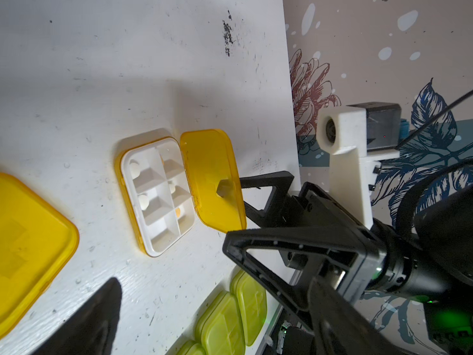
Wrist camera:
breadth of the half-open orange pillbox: 10.5 cm
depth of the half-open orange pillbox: 21.9 cm
